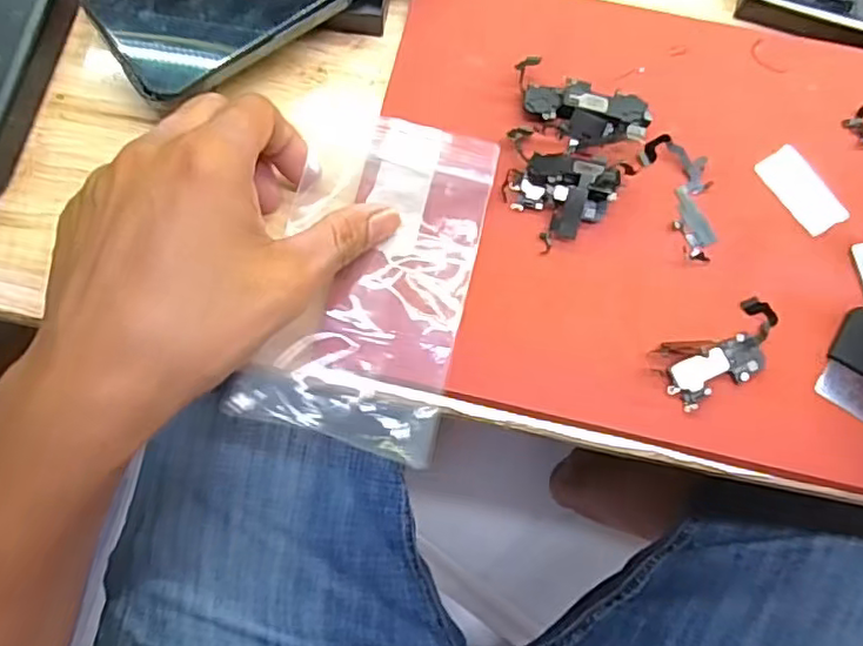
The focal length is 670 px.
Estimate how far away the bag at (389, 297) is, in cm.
27.3
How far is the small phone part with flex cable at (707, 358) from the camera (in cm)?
26.7
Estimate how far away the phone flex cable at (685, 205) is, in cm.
28.5
